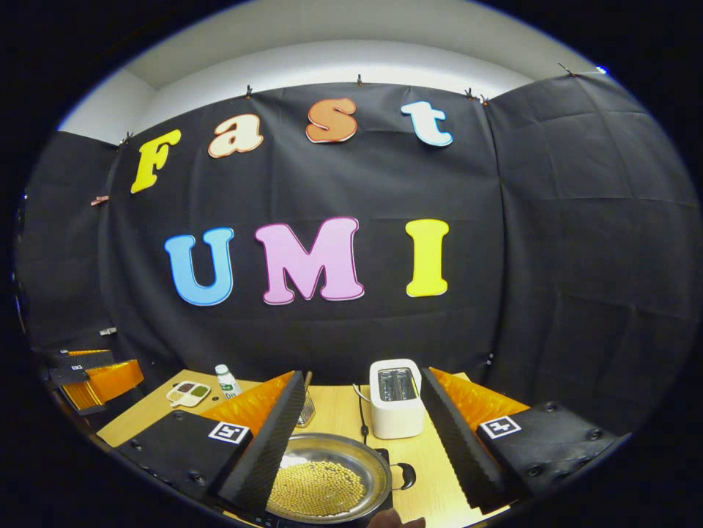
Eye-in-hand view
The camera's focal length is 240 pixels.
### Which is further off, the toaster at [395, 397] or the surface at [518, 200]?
the surface at [518, 200]

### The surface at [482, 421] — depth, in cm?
approximately 6.9 cm

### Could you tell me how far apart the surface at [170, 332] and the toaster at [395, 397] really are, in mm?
approximately 942 mm

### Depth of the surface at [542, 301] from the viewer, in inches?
approximately 26.5 in

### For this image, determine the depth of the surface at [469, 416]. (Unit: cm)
approximately 7.6 cm

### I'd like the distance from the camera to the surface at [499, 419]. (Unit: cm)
approximately 6.1 cm

